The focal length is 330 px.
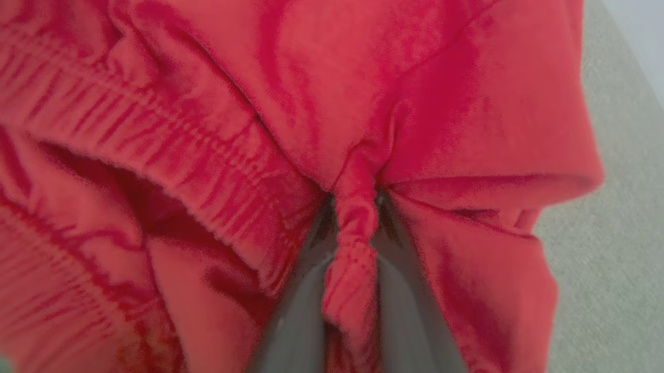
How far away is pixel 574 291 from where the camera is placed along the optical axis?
5.39 inches

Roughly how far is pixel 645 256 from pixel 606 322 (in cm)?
5.2

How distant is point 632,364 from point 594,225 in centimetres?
7.6

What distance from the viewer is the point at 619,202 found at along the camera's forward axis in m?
0.159

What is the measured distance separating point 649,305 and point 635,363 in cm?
3.3

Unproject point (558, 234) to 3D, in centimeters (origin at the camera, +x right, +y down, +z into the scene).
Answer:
(9.9, 2.1, 13.6)

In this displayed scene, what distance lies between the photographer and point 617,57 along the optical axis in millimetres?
188

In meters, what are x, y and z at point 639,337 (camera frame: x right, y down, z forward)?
(0.159, 0.079, 0.154)

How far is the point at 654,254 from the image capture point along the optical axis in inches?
6.60

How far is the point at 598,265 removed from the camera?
0.478 ft

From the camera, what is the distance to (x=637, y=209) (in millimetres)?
165

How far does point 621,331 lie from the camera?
14.8cm

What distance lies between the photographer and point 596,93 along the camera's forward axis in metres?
0.166

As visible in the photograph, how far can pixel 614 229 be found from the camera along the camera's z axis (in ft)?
0.506

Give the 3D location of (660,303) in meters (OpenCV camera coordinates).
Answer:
(0.183, 0.065, 0.165)
